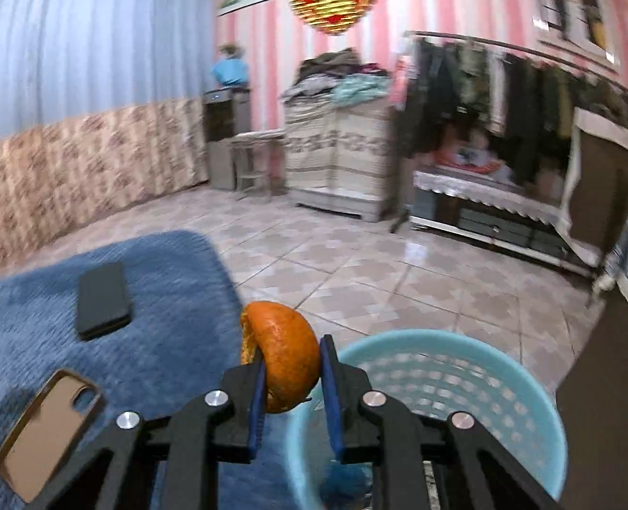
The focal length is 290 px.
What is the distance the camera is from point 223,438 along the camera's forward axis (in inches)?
2.43

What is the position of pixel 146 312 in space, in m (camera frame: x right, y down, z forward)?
(-0.204, 0.069, 0.313)

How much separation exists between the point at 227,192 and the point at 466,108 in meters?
2.188

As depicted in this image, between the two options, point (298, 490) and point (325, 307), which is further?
point (325, 307)

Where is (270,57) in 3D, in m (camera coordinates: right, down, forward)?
(-0.377, -1.881, 2.316)

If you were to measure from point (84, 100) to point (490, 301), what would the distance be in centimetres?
311.3

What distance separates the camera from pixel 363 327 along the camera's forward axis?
1056mm

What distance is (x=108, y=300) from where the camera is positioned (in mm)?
313

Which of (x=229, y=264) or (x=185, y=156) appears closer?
(x=229, y=264)

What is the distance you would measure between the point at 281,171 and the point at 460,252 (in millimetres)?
1686

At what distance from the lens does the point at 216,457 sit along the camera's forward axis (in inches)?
2.33

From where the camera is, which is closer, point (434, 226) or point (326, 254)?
point (326, 254)

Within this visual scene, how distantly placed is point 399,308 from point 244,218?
1316 mm

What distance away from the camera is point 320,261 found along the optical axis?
1.498 meters

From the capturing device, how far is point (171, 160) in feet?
8.421

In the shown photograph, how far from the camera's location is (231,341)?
296mm

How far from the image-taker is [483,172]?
70.75 inches

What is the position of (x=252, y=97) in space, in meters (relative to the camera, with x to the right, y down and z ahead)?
(-0.589, -1.582, 2.590)

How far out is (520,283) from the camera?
1347 mm

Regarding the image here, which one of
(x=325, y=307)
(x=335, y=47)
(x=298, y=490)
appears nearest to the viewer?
(x=298, y=490)

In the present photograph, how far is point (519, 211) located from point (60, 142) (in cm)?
334.6

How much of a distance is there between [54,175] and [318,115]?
2.129m

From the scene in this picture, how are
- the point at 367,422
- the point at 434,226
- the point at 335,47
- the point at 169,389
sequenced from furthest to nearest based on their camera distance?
the point at 335,47 → the point at 434,226 → the point at 169,389 → the point at 367,422
